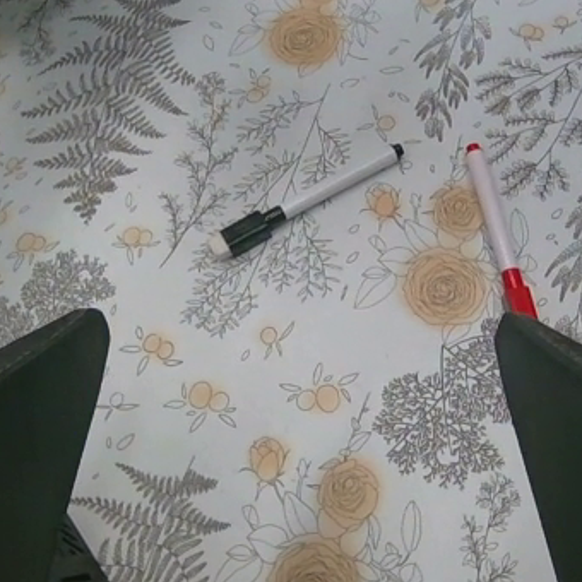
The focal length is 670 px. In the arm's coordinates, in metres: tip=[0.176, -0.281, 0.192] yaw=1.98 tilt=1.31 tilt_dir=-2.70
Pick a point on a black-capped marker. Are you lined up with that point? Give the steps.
Black-capped marker: at (303, 201)
Where the gripper would land if lowered straight down: (340, 444)
Error right in the image ≈ -0.017 m
Error up in the image ≈ 0.120 m
Image right, in the arm's axes = (cos(yaw), sin(yaw)) = (cos(1.98), sin(1.98)) = (-0.398, 0.917)
Image up, in the arm's axes = (-sin(yaw), cos(yaw)) = (-0.917, -0.398)
Move = error right × image right + error up × image up = -0.017 × (-0.398, 0.917) + 0.120 × (-0.917, -0.398) = (-0.103, -0.063) m
New position = tip + move = (0.176, -0.281) + (-0.103, -0.063) = (0.073, -0.344) m
Distance to move = √((-0.103)² + (-0.063)²) = 0.121 m
Lined up (within 0.02 m)? 0.121 ≥ 0.02, so no
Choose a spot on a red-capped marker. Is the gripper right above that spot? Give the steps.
Red-capped marker: at (495, 225)
Where the gripper would land if lowered straight down: (340, 444)
Error right in the image ≈ 0.078 m
Error up in the image ≈ 0.101 m
Image right, in the arm's axes = (cos(yaw), sin(yaw)) = (cos(1.98), sin(1.98)) = (-0.398, 0.917)
Image up, in the arm's axes = (-sin(yaw), cos(yaw)) = (-0.917, -0.398)
Move = error right × image right + error up × image up = 0.078 × (-0.398, 0.917) + 0.101 × (-0.917, -0.398) = (-0.124, 0.031) m
New position = tip + move = (0.176, -0.281) + (-0.124, 0.031) = (0.052, -0.250) m
Distance to move = √((-0.124)² + 0.031²) = 0.128 m
Lined up (within 0.02 m)? 0.128 ≥ 0.02, so no
